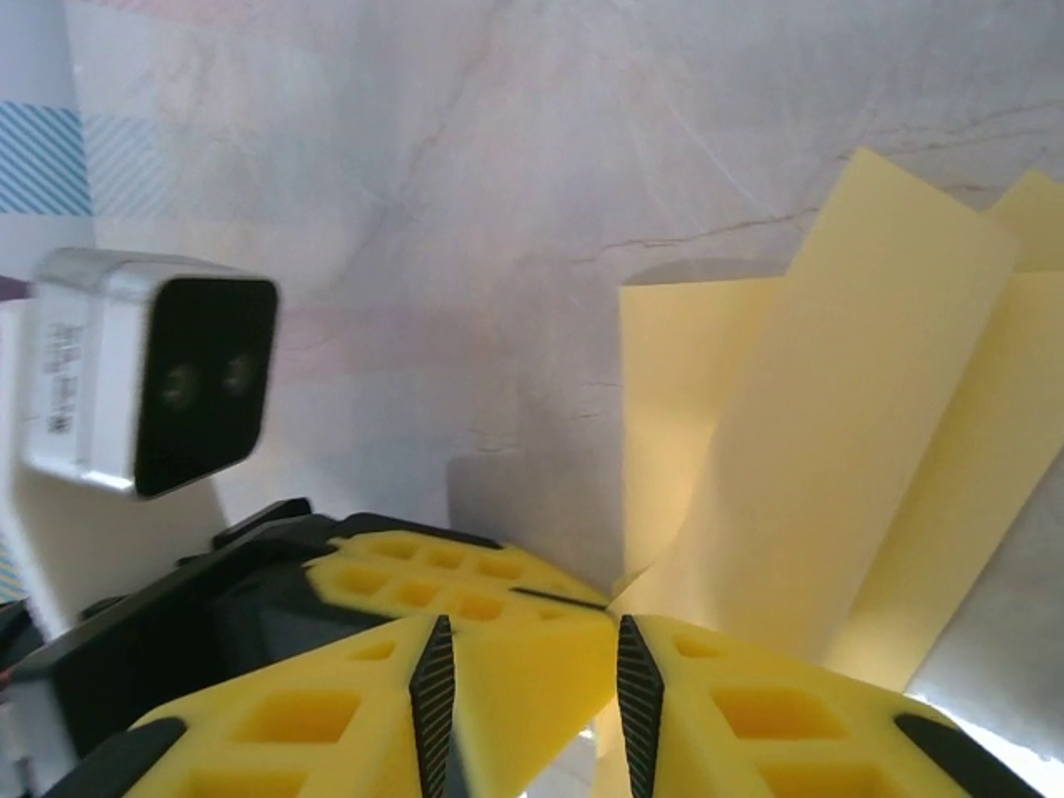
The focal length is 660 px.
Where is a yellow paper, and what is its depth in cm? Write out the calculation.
Pixel: (876, 316)
Endpoints: (738, 377), (915, 470)
Span in pixels = √((915 - 738)² + (470 - 377)²) = 200 px
Real span ≈ 3.0 cm
Distance = focal length × real span / span in pixels = 660 × 3.0 / 200 = 9.9 cm
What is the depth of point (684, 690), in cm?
6.7
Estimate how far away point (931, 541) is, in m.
0.091
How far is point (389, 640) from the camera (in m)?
0.080
